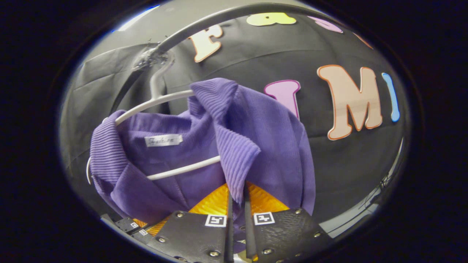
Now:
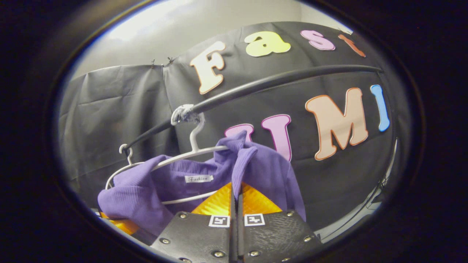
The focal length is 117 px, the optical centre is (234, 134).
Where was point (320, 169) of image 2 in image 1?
[333, 152]
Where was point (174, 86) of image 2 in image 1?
hidden
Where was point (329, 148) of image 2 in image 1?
[344, 127]
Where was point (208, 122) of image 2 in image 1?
hidden
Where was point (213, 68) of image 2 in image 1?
[210, 37]
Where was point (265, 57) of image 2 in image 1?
[268, 26]
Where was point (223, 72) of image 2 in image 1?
[221, 39]
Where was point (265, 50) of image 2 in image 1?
[268, 21]
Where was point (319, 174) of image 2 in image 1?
[331, 157]
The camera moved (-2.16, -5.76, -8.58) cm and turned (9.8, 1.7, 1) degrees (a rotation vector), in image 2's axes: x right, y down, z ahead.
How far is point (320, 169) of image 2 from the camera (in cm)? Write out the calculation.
Same point in image 1: (333, 152)
Lens distortion: too large to triangulate
Depth by eye ≈ 41.5 cm
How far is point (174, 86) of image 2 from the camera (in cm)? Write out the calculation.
Same point in image 1: hidden, so can't triangulate
Depth by eye ≈ 61.6 cm
